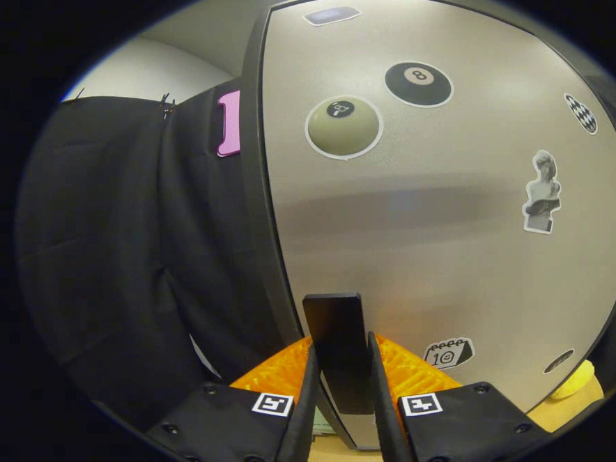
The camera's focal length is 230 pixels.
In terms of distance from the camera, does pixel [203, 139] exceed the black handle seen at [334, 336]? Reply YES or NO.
YES
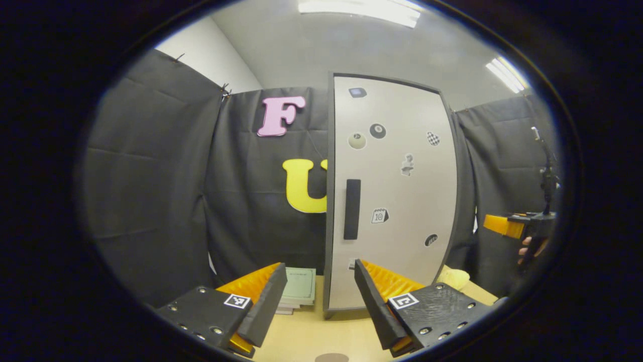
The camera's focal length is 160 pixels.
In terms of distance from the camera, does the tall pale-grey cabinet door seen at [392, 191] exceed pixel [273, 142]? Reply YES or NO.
NO
